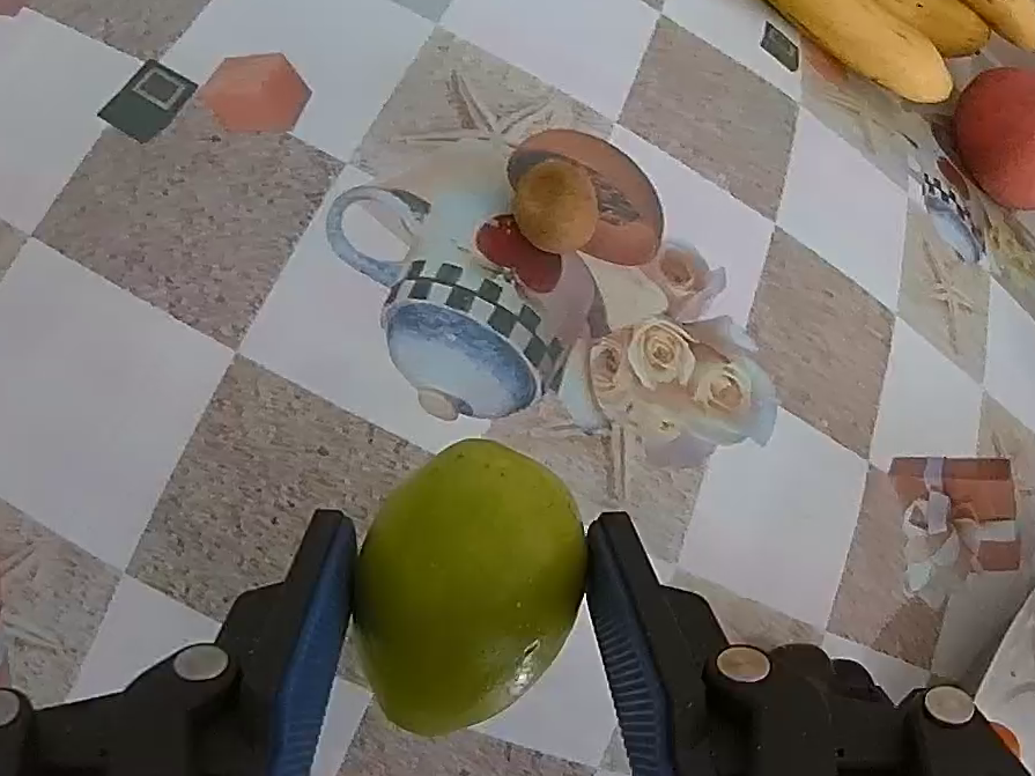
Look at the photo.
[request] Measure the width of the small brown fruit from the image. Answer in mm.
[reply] Roughly 23 millimeters.
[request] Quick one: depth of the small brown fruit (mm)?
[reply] Roughly 184 millimeters.
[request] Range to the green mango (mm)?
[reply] Roughly 102 millimeters.
